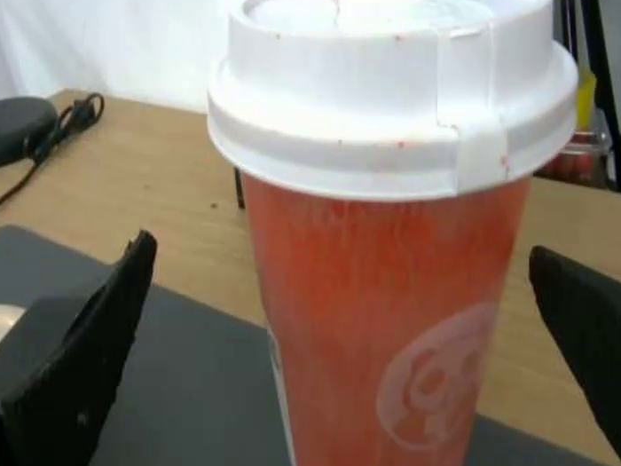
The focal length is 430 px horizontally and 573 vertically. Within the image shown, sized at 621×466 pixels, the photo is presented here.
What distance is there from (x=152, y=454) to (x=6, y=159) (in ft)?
1.457

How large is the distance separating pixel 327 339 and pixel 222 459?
167 millimetres

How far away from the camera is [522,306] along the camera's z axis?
0.315 metres

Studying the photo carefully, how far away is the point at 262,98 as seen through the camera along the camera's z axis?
8.6 cm

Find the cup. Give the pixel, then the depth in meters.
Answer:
[390,327], 0.094 meters

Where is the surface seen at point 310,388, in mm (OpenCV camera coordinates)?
(0, 31, 114)

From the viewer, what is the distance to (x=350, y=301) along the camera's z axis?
93 millimetres

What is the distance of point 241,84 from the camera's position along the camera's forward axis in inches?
3.66

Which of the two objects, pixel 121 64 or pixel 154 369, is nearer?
pixel 154 369

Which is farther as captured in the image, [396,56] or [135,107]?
[135,107]

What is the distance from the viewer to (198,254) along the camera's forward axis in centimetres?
38.8

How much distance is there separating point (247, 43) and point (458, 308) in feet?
0.205

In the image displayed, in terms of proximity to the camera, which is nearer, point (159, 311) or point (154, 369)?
point (154, 369)

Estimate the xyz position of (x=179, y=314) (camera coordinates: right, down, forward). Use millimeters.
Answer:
(-100, 47, 329)

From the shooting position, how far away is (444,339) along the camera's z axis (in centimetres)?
9.9

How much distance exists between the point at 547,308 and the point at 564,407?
17.9 cm

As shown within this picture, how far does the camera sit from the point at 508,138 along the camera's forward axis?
75mm

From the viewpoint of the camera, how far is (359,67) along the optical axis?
3.07 inches
